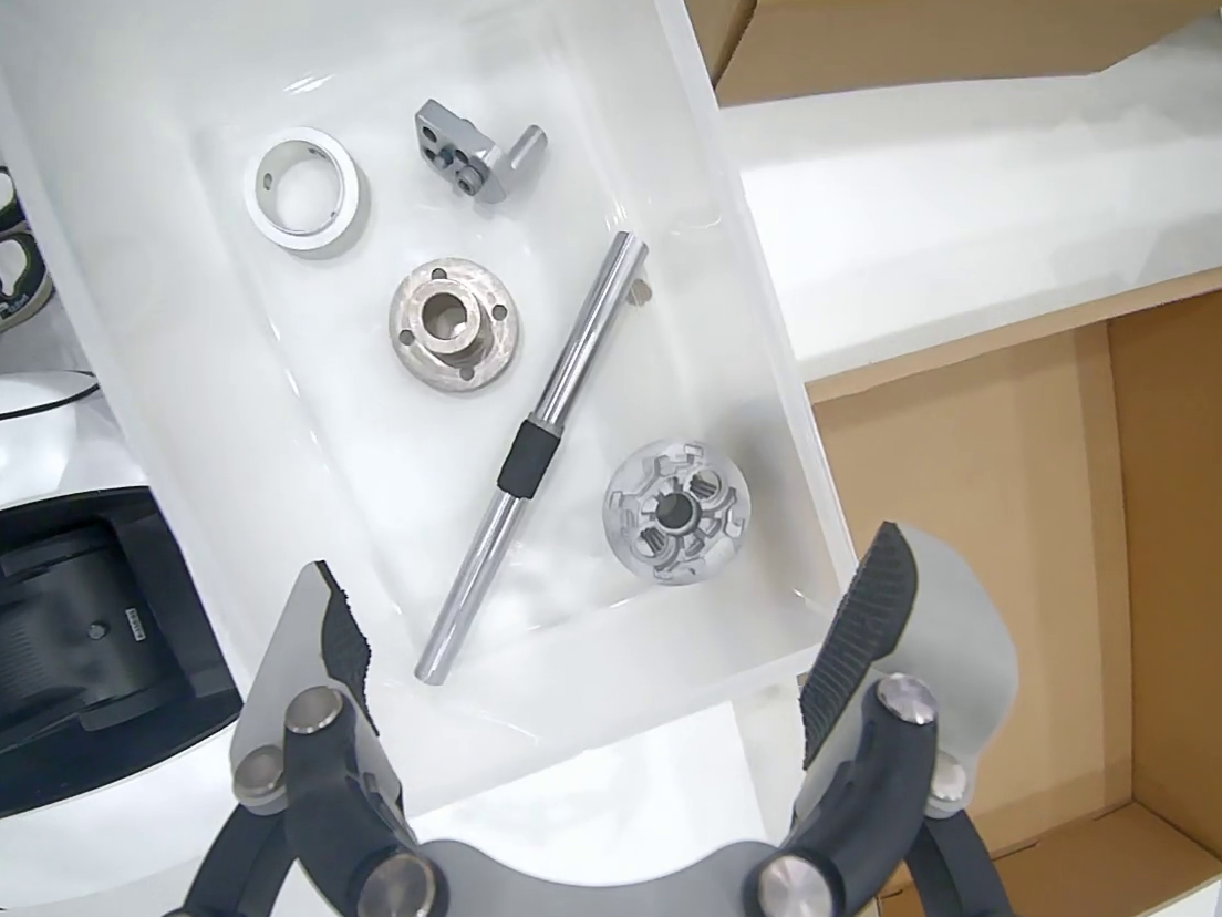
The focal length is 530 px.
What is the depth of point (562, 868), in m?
0.293
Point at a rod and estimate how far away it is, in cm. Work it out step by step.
Location: (550, 411)
Endpoints: (425, 682), (632, 234)
Size in the image = √((632 − 425)² + (682 − 234)²) = 494 px
Actual size ≈ 23.6 cm
Depth = focal length × actual size ÷ size in the image = 530 × 23.6 ÷ 494 = 25.3 cm
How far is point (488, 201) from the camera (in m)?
0.238
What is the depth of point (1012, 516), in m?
0.285
